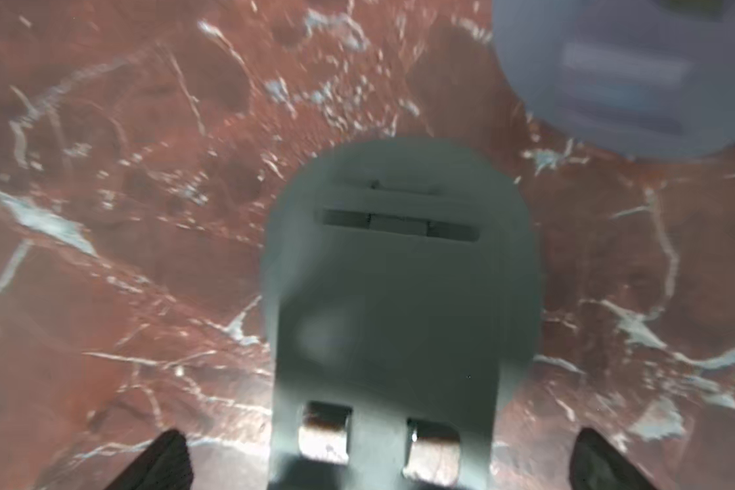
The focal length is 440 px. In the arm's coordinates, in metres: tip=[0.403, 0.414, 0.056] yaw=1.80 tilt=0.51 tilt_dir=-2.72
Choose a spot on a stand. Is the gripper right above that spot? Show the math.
Stand: at (397, 303)
Spot straight below the gripper: (386, 411)
Offset right in the image ≈ 0.003 m
Offset up in the image ≈ 0.027 m
Image right, in the arm's axes = (cos(yaw), sin(yaw)) = (cos(1.80), sin(1.80)) = (-0.227, 0.974)
Image up, in the arm's axes = (-sin(yaw), cos(yaw)) = (-0.974, -0.227)
Move = offset right × image right + offset up × image up = 0.003 × (-0.227, 0.974) + 0.027 × (-0.974, -0.227) = (-0.027, -0.003) m
Target = tip + move = (0.403, 0.414) + (-0.027, -0.003) = (0.376, 0.411) m
Distance to move = √((-0.027)² + (-0.003)²) = 0.027 m
Lined up (within 0.02 m)? 0.027 ≥ 0.02, so no
